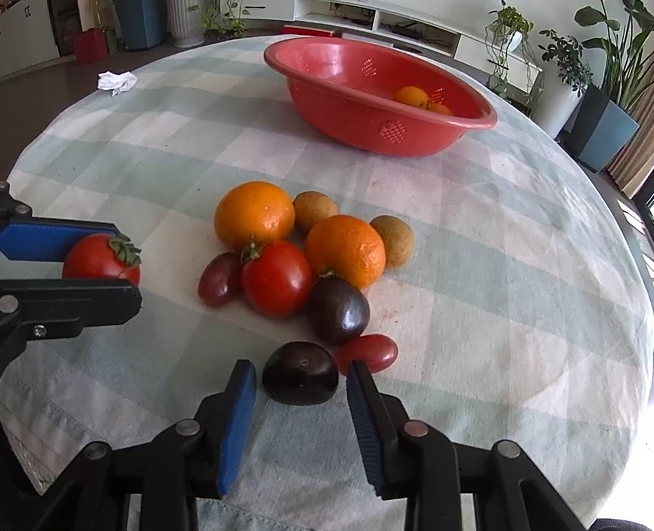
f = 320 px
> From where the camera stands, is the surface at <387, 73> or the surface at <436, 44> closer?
the surface at <387, 73>
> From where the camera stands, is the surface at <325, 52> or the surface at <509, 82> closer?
the surface at <325, 52>
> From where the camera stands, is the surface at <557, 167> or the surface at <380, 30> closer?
the surface at <557, 167>
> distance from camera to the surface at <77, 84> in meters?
1.42 m
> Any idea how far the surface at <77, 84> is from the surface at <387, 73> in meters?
2.34 m
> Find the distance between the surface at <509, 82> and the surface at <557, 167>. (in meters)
1.75 m
